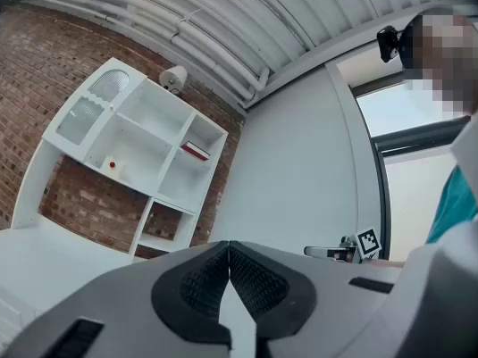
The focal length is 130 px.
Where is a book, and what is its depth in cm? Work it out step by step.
Pixel: (191, 148)
Endpoints: (183, 143), (208, 158)
Apparent size = √((208 - 183)² + (158 - 143)²) = 29 px
Real size ≈ 17.4 cm
Distance from the camera = focal length × real size / apparent size = 130 × 17.4 / 29 = 78.0 cm
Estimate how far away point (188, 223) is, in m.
0.831
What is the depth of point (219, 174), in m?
1.305
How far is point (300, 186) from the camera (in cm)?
75.5
